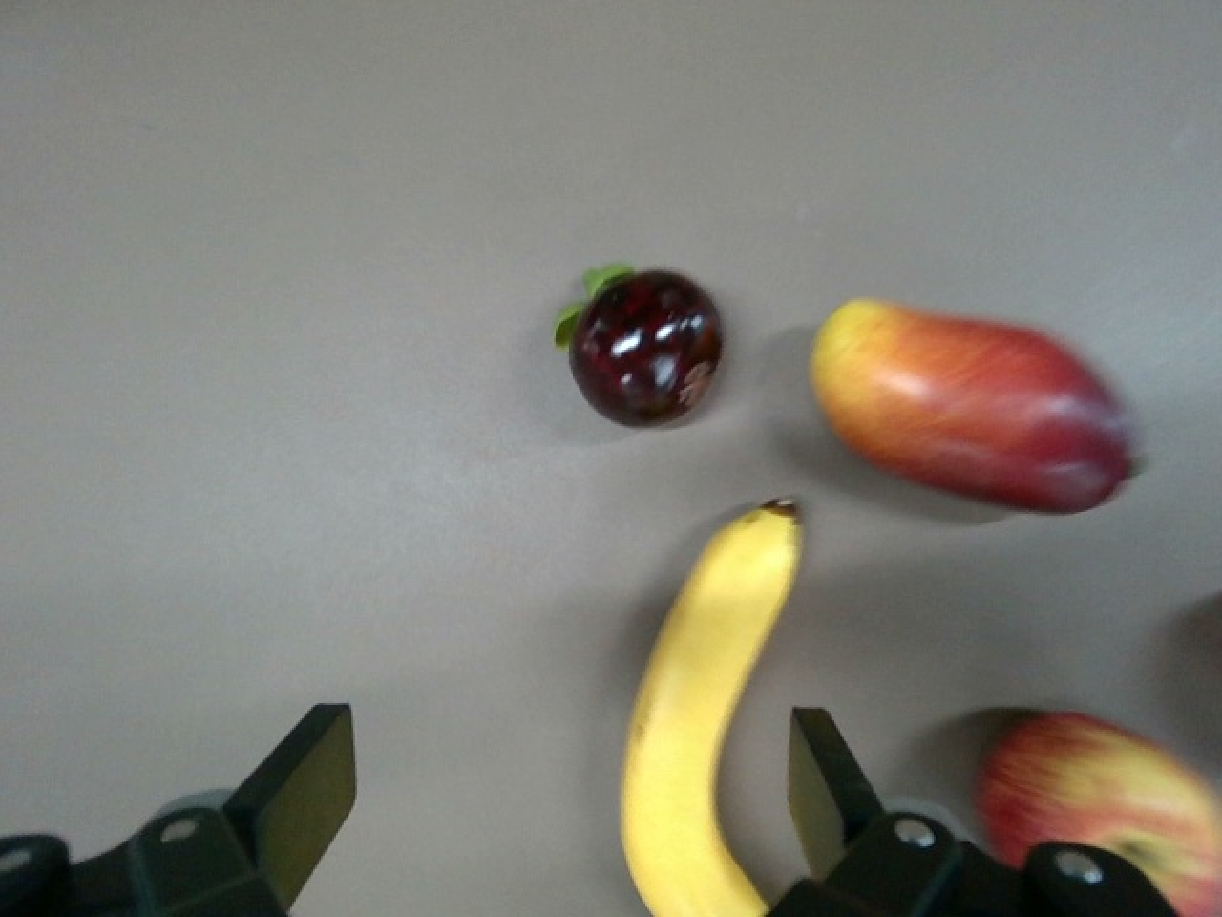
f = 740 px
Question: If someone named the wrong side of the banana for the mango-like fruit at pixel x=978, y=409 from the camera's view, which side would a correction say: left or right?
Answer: right

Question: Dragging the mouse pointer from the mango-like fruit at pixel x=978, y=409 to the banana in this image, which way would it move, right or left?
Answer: left

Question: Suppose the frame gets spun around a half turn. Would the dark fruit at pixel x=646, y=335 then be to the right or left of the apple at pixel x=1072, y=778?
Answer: right

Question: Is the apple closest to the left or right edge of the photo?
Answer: right

